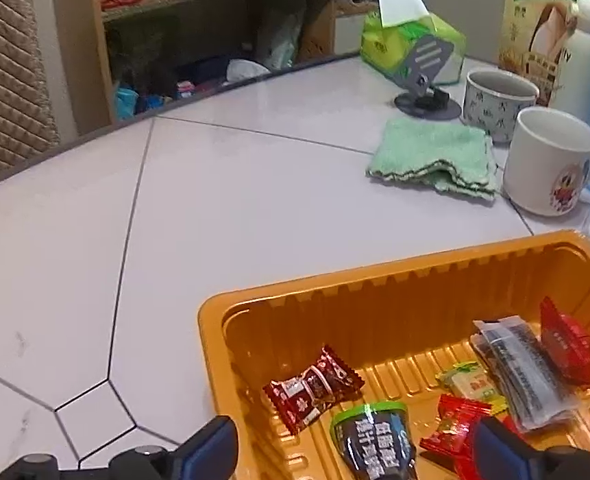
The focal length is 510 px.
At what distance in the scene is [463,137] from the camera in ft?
1.715

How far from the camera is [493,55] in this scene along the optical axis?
1.210 metres

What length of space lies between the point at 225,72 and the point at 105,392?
1103 millimetres

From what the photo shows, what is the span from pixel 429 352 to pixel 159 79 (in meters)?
1.177

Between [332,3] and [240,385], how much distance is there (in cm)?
116.1

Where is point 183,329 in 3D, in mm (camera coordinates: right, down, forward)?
(-81, 63, 360)

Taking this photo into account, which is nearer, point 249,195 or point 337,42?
point 249,195

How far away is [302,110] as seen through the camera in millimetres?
623

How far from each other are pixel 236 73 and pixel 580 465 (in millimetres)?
1260

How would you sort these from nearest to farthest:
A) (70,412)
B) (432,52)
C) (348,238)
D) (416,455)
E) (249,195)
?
(416,455) < (70,412) < (348,238) < (249,195) < (432,52)

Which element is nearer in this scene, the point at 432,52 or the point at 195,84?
the point at 432,52

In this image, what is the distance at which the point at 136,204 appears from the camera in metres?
0.477

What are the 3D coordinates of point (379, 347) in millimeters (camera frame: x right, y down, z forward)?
(55, 69, 324)

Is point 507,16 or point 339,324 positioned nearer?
point 339,324

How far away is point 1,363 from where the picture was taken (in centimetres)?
33.3

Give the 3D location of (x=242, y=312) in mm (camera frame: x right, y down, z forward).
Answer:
(-30, 40, 287)

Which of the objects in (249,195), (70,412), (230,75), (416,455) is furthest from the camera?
(230,75)

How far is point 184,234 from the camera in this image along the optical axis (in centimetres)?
44.0

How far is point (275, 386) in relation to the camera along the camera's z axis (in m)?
0.302

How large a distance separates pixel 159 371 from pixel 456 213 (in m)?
0.298

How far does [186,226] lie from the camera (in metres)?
0.449

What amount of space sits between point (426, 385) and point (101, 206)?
0.343 meters

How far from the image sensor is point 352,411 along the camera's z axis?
279 millimetres
